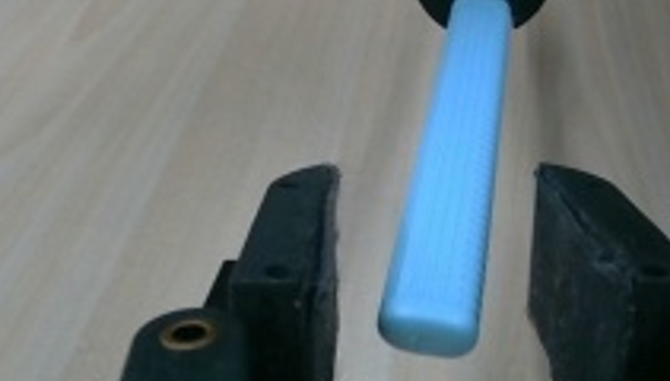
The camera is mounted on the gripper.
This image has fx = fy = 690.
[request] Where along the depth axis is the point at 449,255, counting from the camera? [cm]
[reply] ~9.8cm
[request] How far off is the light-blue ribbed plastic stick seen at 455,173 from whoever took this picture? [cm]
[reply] ~11.1cm
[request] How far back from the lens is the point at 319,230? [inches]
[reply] ~3.3in
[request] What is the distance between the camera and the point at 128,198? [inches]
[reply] ~8.5in
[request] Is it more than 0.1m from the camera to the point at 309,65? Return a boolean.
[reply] true
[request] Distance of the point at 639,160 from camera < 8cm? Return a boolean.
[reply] false
